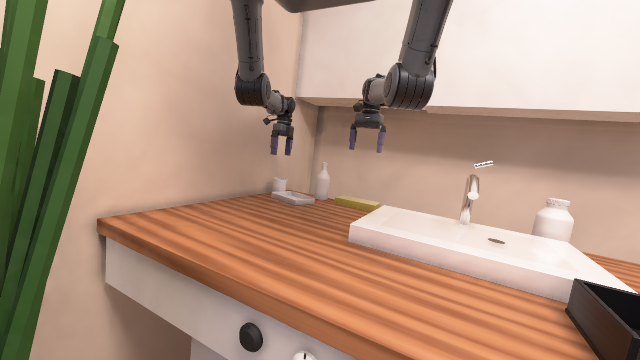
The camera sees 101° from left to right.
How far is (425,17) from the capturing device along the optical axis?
0.508 meters

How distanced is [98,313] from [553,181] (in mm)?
1780

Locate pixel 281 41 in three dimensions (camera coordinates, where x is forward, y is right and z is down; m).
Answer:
(1.295, -0.187, -0.671)

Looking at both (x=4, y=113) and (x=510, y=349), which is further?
(x=510, y=349)

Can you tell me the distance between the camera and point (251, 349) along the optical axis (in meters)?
0.486

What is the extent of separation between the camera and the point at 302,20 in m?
1.417

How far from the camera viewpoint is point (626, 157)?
1.086 meters

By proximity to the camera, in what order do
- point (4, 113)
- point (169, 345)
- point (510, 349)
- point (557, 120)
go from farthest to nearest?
point (557, 120)
point (169, 345)
point (510, 349)
point (4, 113)

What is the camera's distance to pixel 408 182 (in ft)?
4.872

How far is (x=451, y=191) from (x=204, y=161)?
118.9 centimetres

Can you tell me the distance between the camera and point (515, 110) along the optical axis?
3.507ft

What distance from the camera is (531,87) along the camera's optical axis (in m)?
1.010

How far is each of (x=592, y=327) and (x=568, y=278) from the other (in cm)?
15.3

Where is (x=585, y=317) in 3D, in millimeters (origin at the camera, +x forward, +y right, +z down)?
(455, 452, 234)

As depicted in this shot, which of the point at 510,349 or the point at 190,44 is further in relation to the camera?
the point at 190,44

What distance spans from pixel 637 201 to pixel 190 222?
5.541 feet

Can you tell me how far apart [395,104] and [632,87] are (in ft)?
3.043

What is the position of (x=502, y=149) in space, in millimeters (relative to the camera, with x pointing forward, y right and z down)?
(1277, 872, -146)

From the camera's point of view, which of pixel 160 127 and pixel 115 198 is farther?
pixel 160 127

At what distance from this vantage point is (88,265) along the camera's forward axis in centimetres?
73.4

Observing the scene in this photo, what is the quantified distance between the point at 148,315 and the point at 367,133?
1317 millimetres

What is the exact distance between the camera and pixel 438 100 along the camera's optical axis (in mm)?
1158

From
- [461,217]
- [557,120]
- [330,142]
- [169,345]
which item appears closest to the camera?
[461,217]
